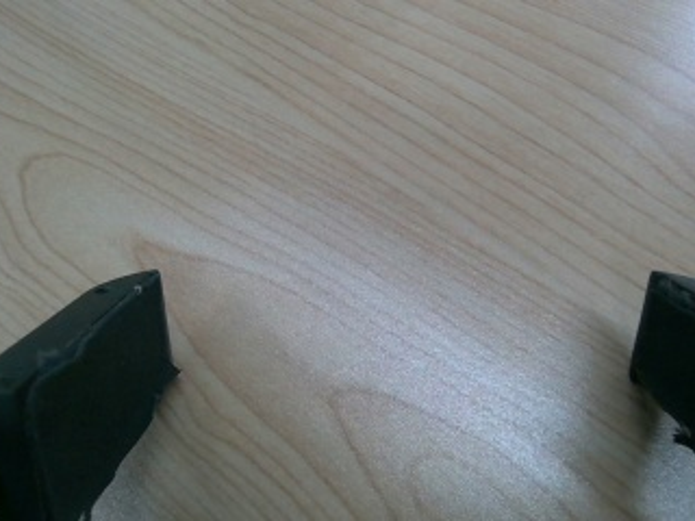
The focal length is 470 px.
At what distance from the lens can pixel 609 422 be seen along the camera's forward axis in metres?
0.091

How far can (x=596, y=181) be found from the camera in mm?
116

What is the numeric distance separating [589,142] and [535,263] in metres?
0.041

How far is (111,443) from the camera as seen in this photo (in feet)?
0.225

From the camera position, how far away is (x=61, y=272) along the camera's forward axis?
4.27 inches

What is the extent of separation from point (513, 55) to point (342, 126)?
5.7cm

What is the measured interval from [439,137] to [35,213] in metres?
0.102

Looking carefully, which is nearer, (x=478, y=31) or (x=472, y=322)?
(x=472, y=322)

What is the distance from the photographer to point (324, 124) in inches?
4.96

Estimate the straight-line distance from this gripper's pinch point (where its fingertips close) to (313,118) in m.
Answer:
0.051

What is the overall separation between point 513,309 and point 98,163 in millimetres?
108

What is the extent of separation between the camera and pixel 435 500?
0.086m

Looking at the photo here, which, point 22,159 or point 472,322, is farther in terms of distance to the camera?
point 22,159

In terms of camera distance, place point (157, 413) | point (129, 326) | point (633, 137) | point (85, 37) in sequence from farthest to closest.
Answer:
point (85, 37)
point (633, 137)
point (157, 413)
point (129, 326)

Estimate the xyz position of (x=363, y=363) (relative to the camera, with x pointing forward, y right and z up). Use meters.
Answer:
(0.098, 0.003, -0.021)

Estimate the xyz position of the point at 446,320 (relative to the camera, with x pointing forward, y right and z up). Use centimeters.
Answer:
(10.1, 2.1, -1.3)

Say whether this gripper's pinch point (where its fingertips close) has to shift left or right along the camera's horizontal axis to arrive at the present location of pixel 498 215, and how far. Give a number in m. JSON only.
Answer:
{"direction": "right", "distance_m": 0.025}

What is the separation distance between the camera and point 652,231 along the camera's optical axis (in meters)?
0.110

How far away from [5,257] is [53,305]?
0.019 meters

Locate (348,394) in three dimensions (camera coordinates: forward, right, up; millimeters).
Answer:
(95, 0, -27)

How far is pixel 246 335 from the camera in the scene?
3.97 inches

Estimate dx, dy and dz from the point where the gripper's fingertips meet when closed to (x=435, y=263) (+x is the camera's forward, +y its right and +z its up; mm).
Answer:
(-5, 9, 6)

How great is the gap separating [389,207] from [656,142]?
7.4 centimetres

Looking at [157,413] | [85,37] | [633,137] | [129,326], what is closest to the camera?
[129,326]

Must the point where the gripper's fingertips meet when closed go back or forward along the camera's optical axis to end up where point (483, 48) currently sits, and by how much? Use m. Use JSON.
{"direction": "forward", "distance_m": 0.026}

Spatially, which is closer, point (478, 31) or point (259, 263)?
point (259, 263)

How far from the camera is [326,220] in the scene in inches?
4.45
